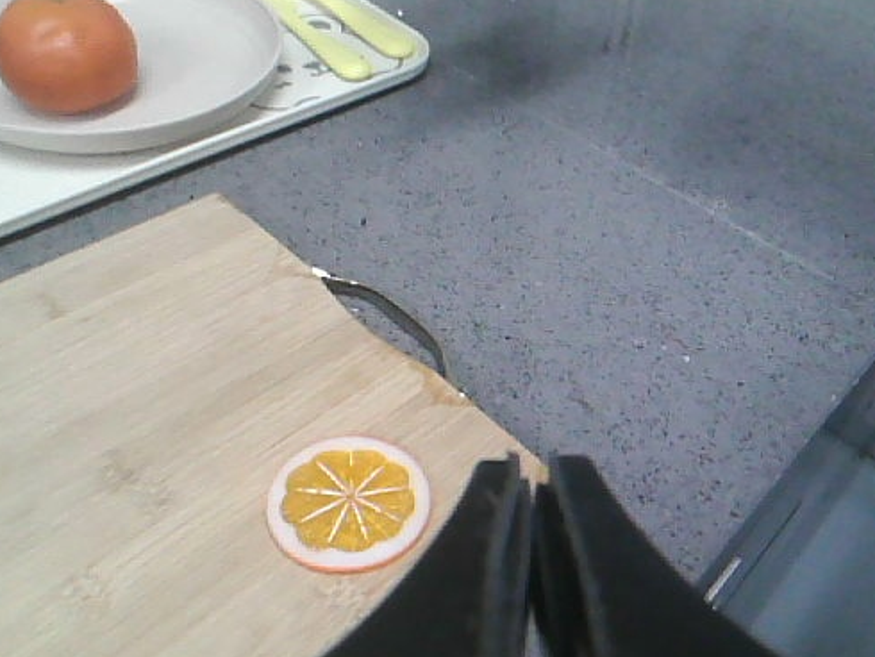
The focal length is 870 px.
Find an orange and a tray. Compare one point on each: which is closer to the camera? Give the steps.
Orange: at (349, 498), depth: about 32.0 cm
Tray: at (13, 190), depth: about 44.4 cm
Comparison: 32.0 < 44.4
Answer: orange
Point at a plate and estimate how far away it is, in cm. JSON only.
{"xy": [206, 34], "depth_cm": 56.8}
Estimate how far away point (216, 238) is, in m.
0.419
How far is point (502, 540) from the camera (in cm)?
9.6
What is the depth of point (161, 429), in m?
0.338
